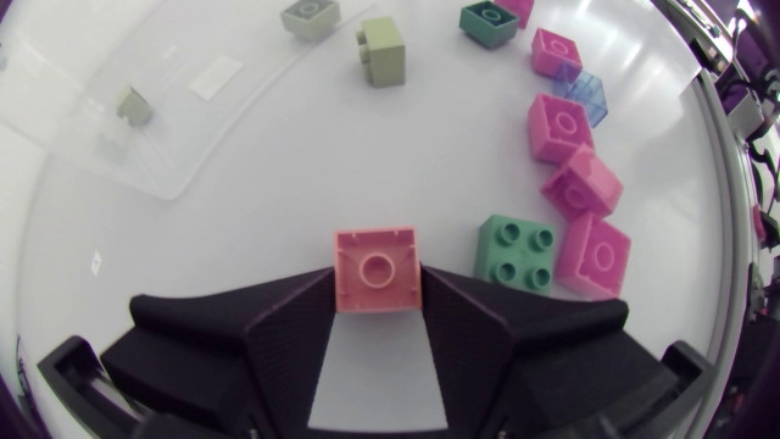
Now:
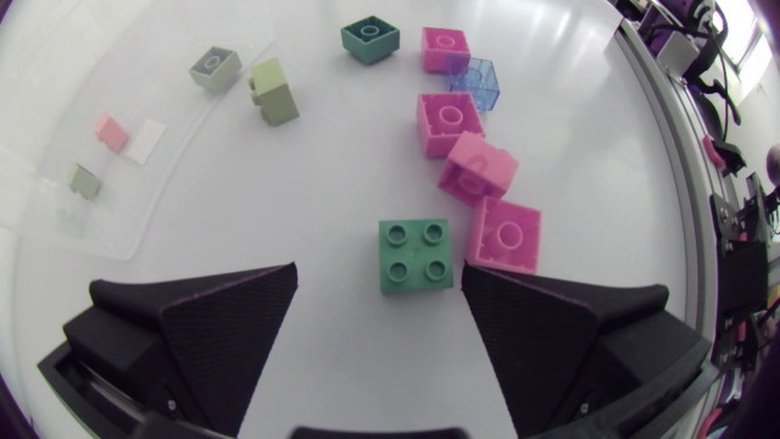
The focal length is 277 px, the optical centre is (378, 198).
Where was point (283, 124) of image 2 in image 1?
[386, 88]
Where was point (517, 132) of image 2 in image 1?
[612, 155]
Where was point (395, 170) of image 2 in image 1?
[502, 164]
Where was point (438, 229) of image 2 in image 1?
[548, 236]
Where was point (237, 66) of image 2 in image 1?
[335, 18]
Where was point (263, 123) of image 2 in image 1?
[363, 82]
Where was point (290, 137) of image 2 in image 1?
[393, 103]
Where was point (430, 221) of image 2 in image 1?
[542, 226]
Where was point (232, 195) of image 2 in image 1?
[316, 151]
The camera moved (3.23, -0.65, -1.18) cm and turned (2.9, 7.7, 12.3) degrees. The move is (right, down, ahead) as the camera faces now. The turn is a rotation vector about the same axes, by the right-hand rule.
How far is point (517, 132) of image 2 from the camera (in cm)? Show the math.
In image 1: (612, 155)
Lens distortion: too large to triangulate
Depth by eye ~ 16.2 cm
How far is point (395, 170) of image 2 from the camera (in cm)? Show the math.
In image 1: (502, 164)
Lens distortion: too large to triangulate
Depth by eye ~ 15.3 cm
